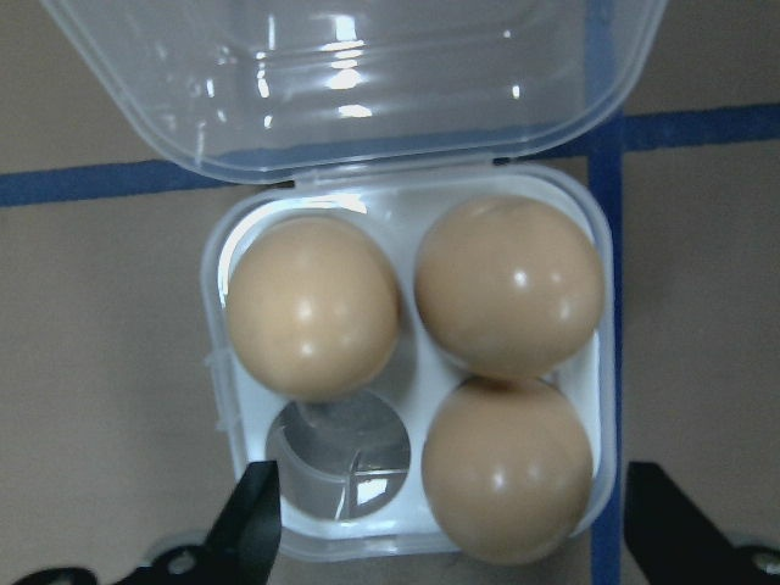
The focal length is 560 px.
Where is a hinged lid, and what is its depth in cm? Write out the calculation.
Position in the image: (245, 90)
Edge pixels: (109, 91), (628, 91)
Size in pixels = 628 − 109 = 519 px
Actual size ≈ 15.4 cm
Depth = focal length × actual size ÷ size in pixels = 560 × 15.4 ÷ 519 = 16.6 cm
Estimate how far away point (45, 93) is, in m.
0.169
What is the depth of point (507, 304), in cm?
11.5
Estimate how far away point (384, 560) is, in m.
0.199
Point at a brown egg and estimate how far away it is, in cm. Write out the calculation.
Position in the image: (507, 463)
Edge pixels: (423, 471), (591, 471)
Size in pixels = 591 − 423 = 168 px
Actual size ≈ 4.0 cm
Depth = focal length × actual size ÷ size in pixels = 560 × 4.0 ÷ 168 = 13.3 cm
